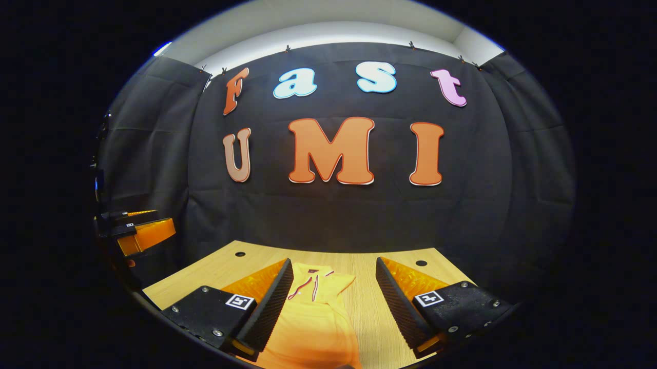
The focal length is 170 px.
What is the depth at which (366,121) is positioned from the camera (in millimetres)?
588

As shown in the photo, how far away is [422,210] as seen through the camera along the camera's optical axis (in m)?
0.63

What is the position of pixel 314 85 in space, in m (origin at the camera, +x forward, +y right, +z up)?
(0.588, -0.063, 0.515)

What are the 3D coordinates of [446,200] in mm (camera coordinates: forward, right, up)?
(603, 524, -60)

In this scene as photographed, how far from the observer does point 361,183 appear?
644mm

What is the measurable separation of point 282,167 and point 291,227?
1.026 feet

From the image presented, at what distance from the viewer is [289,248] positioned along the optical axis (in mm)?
769

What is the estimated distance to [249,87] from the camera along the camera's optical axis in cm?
63.3

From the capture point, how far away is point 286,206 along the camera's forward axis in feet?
2.36

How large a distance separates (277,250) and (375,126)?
775 mm

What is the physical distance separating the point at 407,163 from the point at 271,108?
0.65 metres

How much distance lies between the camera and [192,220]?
25.90 inches

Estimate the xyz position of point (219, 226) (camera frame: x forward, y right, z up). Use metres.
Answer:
(0.734, -0.599, -0.233)

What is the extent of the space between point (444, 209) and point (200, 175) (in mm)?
1233

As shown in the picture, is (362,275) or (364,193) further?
(364,193)

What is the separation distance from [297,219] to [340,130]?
46.9 centimetres

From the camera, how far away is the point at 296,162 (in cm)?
66.4

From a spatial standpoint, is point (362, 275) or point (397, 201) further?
point (397, 201)

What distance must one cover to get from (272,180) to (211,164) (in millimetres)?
389

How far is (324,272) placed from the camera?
532mm
